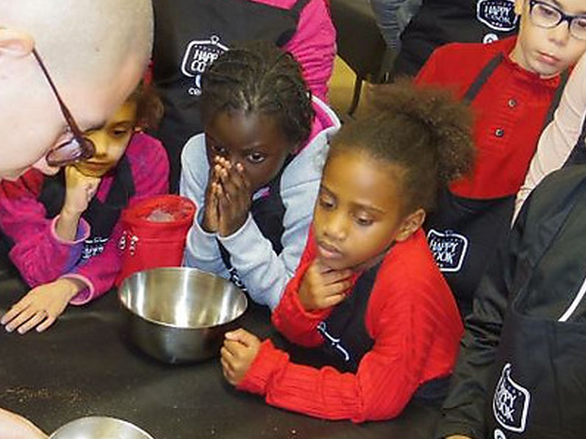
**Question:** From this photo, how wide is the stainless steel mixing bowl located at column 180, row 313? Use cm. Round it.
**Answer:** 18

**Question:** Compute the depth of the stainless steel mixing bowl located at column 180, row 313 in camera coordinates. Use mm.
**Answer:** 1691

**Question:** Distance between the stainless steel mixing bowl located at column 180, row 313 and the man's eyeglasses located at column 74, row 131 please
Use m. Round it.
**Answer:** 0.64

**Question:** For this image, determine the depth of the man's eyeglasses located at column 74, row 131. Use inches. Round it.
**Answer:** 42

